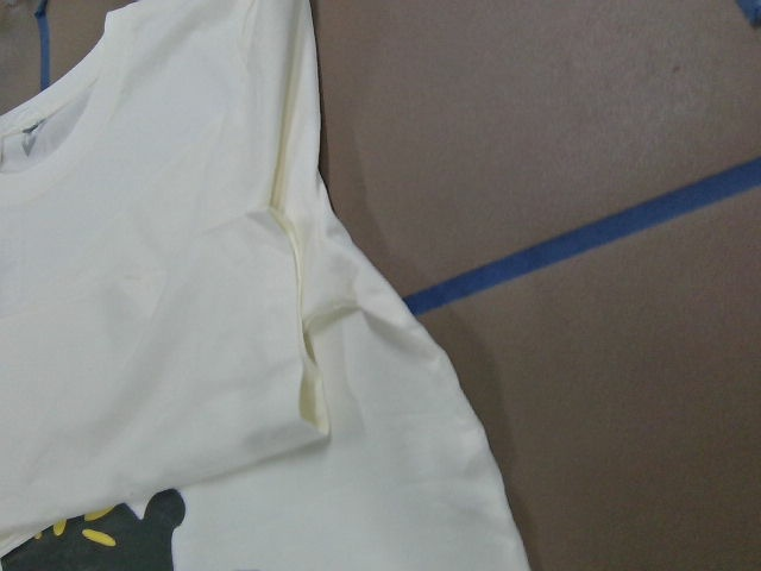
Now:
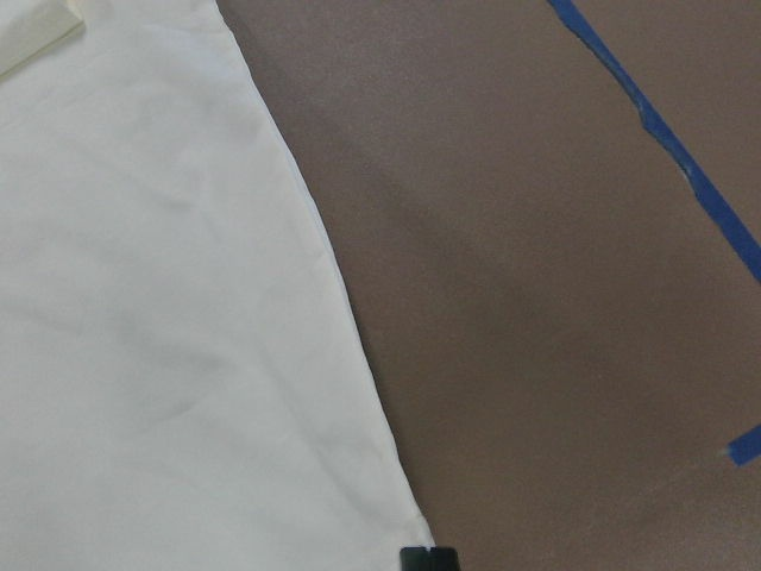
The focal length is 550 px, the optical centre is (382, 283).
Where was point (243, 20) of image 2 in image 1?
[532, 503]
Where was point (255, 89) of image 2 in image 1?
out of view
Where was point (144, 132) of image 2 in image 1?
out of view
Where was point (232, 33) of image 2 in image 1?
[513, 526]
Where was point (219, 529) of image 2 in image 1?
out of view
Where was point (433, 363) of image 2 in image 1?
out of view
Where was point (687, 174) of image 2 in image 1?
out of view
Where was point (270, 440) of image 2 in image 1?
out of view
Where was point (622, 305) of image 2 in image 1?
out of view
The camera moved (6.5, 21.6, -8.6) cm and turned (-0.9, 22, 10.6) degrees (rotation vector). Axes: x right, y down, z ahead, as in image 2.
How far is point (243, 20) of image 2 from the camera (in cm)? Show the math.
Same point in image 1: (532, 503)
Lens distortion: small
Without the rotation = (532, 503) rotated by (0.9, -22, -10.6) degrees = (353, 474)
Shift in y = 474 - 20 = 454 px
Pixels from centre = 474 - 283 = 191 px
Depth = (focal length * move down - pixels from centre * move ahead) / shift = (550 * 21.6 - 191 * (-8.6)) / 454 = (11880 - (-1642.6)) / 454 = 13522.6 / 454 = 29.8 cm
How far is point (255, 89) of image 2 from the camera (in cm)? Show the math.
Same point in image 1: out of view, so can't triangulate
Depth ~ 28.7 cm
